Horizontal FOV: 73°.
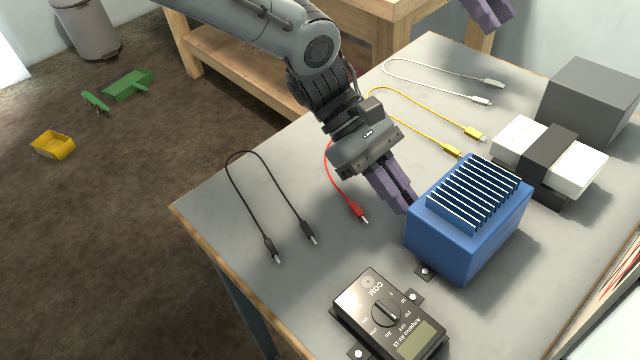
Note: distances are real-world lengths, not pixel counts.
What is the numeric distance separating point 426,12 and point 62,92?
6.876 ft

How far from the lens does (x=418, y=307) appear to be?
52.7cm

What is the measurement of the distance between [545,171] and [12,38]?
113.24 inches

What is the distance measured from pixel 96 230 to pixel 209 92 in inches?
35.64

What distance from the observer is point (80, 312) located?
58.50 inches

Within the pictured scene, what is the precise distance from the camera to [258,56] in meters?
1.990

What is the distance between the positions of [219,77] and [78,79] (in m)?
0.831

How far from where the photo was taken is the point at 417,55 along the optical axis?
3.054 ft

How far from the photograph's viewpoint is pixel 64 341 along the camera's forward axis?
4.665ft

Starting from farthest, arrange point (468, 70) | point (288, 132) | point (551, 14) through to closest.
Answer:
point (551, 14), point (468, 70), point (288, 132)

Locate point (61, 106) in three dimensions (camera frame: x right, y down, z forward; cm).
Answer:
(-137.1, -39.0, 228.5)

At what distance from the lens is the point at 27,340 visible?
1435mm

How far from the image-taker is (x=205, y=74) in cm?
236.4

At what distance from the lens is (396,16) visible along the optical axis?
3.165ft

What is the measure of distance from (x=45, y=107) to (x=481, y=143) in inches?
92.55

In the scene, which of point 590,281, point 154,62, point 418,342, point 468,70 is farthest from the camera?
point 154,62

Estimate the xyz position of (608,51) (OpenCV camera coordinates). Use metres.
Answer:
(0.844, -0.376, 1.260)

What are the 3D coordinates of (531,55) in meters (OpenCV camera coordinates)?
(0.709, -0.418, 1.444)

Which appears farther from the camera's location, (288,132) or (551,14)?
(551,14)

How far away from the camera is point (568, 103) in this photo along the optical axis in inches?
27.55

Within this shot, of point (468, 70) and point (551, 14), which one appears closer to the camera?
point (468, 70)

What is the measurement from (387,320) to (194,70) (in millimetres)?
2091

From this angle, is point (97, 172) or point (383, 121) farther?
point (97, 172)
